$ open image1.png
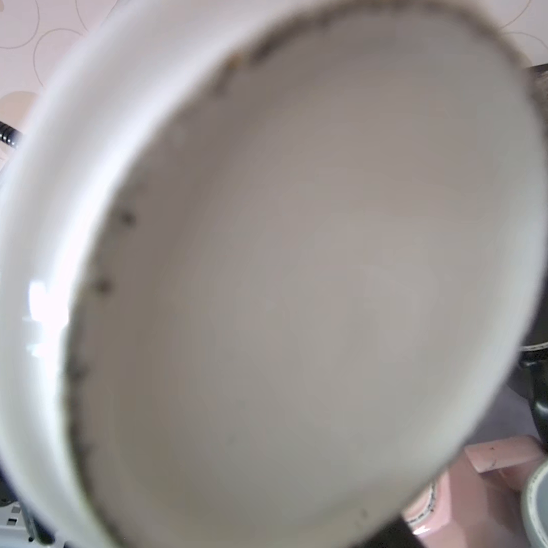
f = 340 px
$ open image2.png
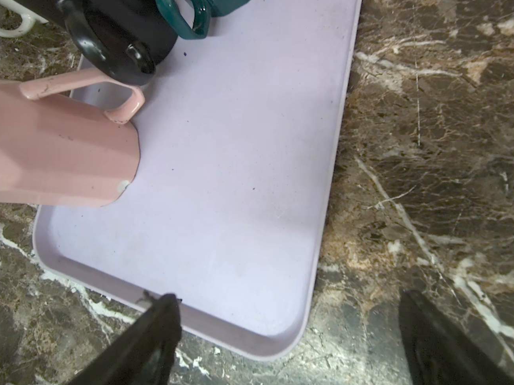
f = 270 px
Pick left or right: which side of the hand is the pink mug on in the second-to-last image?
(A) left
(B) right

(B)

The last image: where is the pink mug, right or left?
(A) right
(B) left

(B)

